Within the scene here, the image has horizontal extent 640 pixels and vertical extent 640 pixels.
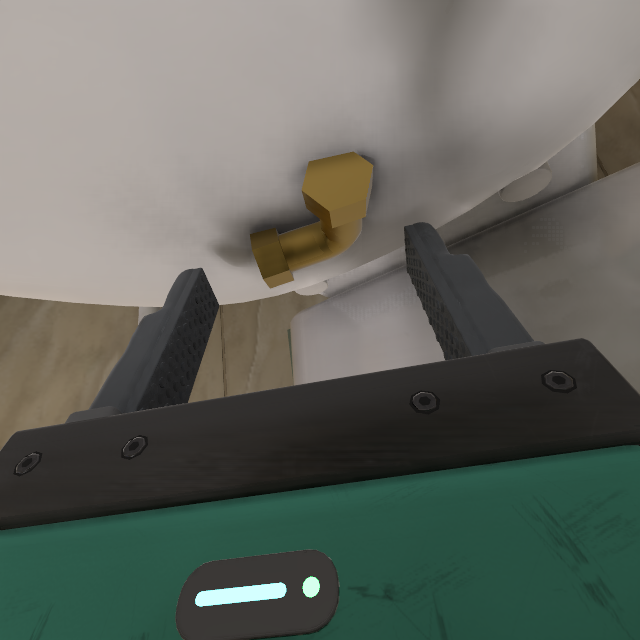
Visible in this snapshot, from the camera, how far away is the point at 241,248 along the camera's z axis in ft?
0.577

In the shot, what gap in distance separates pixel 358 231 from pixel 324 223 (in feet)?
0.055

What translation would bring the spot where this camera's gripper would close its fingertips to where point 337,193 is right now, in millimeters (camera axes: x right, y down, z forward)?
(12, -22, -25)

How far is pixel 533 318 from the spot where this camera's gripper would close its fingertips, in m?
0.171

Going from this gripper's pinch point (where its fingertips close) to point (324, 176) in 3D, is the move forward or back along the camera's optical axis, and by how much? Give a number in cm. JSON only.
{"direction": "back", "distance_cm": 2.3}

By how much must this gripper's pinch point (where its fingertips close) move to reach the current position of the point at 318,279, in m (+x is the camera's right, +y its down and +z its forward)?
(0.005, -0.004, 0.075)

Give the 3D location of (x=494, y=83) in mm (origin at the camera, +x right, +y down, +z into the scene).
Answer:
(53, -72, 113)

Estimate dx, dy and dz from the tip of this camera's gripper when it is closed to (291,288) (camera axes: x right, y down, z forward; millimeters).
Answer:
(-12, 1, 81)

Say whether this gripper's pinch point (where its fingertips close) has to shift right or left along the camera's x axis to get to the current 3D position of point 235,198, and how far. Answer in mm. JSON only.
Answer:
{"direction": "left", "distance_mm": 27}

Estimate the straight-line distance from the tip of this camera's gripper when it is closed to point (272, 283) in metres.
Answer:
0.023

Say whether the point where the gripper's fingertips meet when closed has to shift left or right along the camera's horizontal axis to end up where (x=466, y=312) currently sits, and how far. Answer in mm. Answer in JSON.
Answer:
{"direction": "right", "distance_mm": 43}

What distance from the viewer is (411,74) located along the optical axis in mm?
105

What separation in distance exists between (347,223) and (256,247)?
0.041 metres

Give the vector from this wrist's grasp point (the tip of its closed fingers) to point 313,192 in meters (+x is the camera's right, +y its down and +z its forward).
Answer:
(0.004, -0.023, -0.024)

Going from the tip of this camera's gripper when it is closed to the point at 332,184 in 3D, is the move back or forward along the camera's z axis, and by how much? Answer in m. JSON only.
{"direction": "back", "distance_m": 0.024}

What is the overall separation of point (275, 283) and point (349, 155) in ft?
0.212

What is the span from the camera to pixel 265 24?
87mm

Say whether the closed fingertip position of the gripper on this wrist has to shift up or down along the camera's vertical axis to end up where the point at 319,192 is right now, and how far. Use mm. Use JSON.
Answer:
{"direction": "up", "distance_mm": 23}

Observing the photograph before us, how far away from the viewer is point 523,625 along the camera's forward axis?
0.118 feet

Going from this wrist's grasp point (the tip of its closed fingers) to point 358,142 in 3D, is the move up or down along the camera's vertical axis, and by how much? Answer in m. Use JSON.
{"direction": "up", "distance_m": 0.039}
